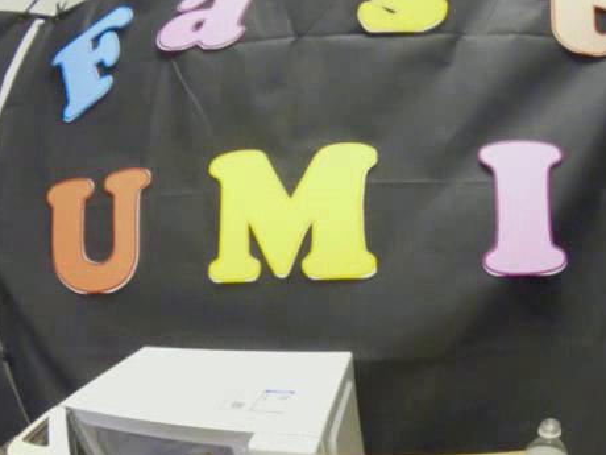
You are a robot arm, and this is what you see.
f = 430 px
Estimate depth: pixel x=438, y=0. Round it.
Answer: 83 cm.
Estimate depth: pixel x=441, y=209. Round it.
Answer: 82 cm.
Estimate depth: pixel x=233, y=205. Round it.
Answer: 91 cm.
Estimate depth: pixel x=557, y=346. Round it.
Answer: 72 cm.
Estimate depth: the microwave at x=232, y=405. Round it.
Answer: 53 cm.
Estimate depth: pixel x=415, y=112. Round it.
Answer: 85 cm.
